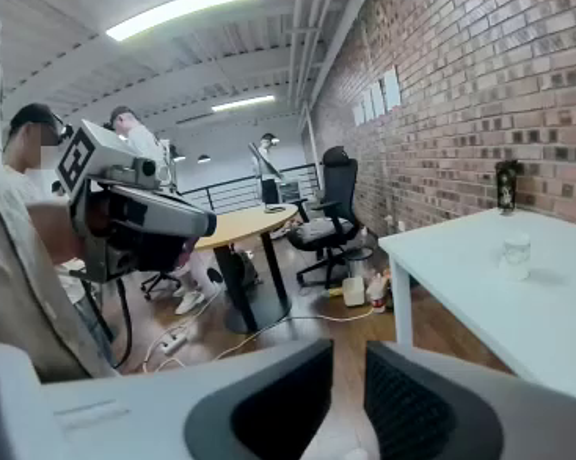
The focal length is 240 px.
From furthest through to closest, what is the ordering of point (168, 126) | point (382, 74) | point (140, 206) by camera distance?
1. point (168, 126)
2. point (382, 74)
3. point (140, 206)

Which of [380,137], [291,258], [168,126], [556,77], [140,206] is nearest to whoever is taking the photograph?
[140,206]

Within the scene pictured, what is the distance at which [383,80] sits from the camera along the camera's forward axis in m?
1.607

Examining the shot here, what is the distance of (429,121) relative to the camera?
3.821 ft

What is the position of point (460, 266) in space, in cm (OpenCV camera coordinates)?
(41.3, 9.3, 47.4)

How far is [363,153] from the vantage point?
2549mm

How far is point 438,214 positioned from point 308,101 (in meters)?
4.309

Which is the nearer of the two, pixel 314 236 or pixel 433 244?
pixel 433 244

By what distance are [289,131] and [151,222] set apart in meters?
5.078

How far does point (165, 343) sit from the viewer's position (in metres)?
1.760

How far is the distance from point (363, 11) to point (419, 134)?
1.410 meters

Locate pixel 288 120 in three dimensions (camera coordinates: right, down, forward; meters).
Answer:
(-0.073, -2.296, 4.803)

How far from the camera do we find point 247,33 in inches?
115.54

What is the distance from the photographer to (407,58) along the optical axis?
1198 millimetres

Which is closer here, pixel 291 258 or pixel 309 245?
pixel 309 245

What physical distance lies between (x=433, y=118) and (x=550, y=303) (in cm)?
122.8

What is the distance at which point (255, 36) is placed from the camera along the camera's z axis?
9.960 feet

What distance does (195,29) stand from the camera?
6.814ft

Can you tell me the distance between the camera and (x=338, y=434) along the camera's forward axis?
2.693ft

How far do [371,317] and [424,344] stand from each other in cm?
41.9

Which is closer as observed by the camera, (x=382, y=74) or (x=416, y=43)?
(x=416, y=43)

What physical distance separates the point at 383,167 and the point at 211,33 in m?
3.006

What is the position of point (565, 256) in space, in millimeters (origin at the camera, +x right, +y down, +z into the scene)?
(659, 74, 325)
